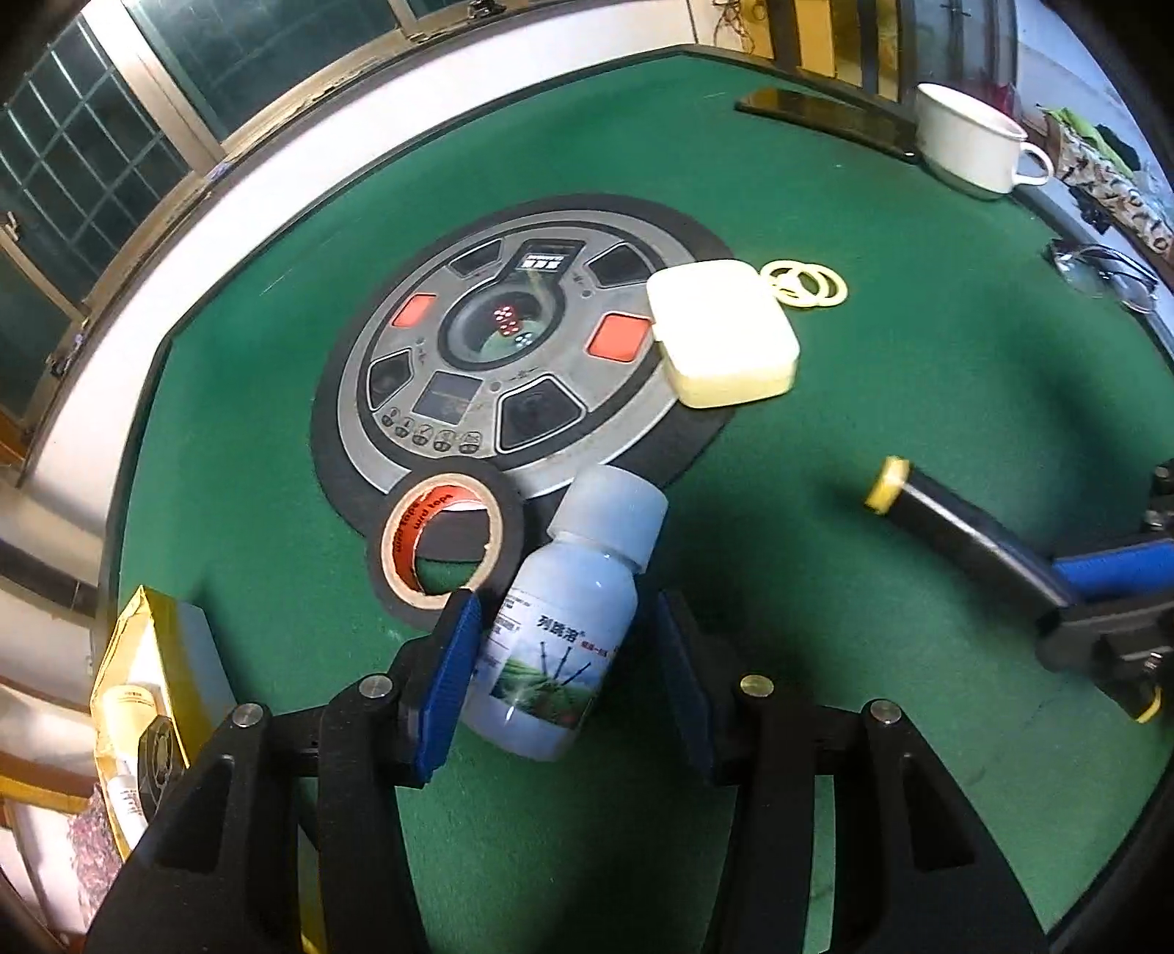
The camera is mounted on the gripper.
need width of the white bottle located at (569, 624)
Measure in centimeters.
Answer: 3.2 cm
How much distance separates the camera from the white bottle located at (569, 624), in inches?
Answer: 4.0 in
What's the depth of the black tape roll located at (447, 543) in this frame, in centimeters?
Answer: 15.4 cm
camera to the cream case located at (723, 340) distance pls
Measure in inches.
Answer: 5.5 in
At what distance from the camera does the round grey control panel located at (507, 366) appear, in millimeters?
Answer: 188 mm
